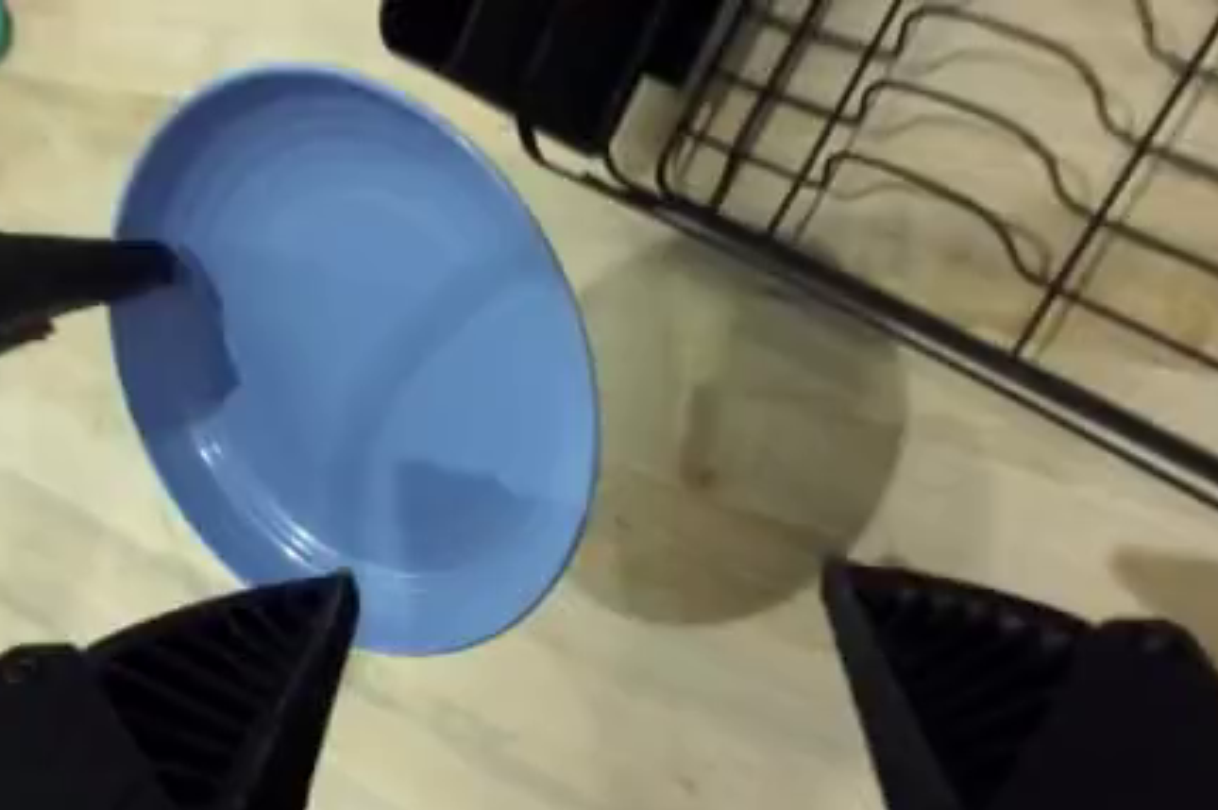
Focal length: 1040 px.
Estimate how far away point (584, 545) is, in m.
0.479
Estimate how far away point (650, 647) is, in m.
0.457
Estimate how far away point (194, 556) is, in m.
0.629
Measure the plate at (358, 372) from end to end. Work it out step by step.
Real span: about 16.9 cm
Opposite edges: (216, 85), (491, 634)
Span in the image = sqrt((491 - 216)^2 + (634 - 85)^2) = 614 px
